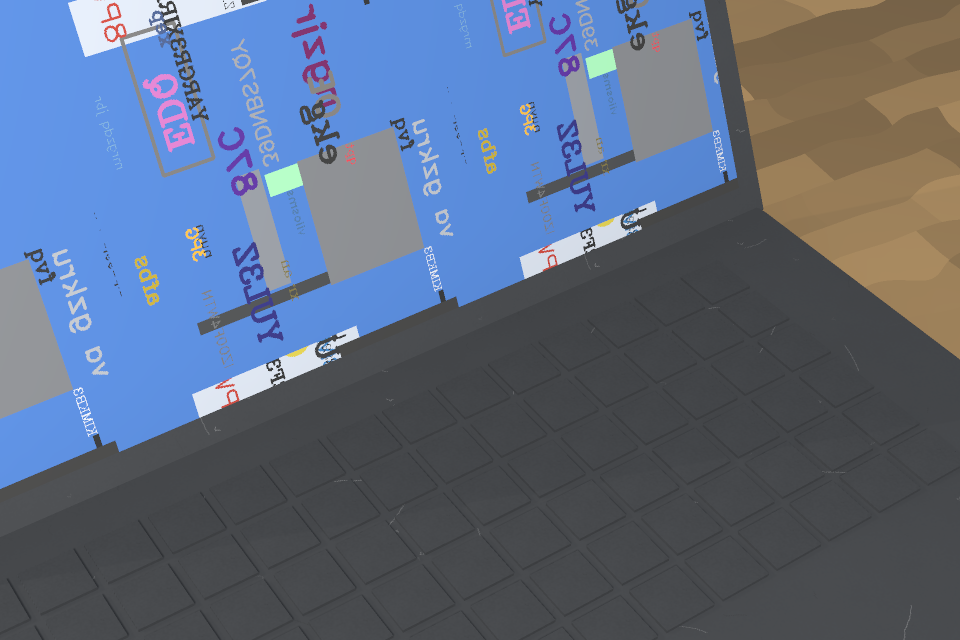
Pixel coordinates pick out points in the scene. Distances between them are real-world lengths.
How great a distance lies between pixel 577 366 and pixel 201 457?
0.117 m

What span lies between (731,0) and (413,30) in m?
0.251

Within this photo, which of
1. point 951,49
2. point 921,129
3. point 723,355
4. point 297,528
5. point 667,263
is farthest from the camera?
point 951,49

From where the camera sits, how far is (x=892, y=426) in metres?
0.483

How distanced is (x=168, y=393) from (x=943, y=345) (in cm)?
24.7

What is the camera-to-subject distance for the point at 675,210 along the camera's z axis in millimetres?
547

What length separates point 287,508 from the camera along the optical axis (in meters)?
0.456

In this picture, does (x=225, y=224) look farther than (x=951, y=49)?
No

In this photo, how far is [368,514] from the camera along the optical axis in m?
0.455

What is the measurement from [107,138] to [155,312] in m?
0.051

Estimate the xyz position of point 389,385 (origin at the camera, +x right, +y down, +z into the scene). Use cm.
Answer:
(-2.7, 2.0, 49.6)

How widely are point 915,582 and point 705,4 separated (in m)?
0.205

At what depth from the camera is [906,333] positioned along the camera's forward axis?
51.6 centimetres

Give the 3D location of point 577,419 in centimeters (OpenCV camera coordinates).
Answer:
(2.9, 2.9, 48.4)

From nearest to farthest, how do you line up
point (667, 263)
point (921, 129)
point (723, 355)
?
point (723, 355)
point (667, 263)
point (921, 129)

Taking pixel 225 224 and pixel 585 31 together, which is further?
pixel 585 31

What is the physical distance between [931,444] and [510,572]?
0.133 metres

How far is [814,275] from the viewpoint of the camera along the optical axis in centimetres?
53.7

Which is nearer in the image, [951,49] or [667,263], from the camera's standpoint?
[667,263]

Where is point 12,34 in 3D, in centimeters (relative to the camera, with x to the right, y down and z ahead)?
(-12.2, -7.4, 42.6)

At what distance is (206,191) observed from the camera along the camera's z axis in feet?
1.512

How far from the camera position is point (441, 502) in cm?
45.8

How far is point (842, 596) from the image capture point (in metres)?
0.435
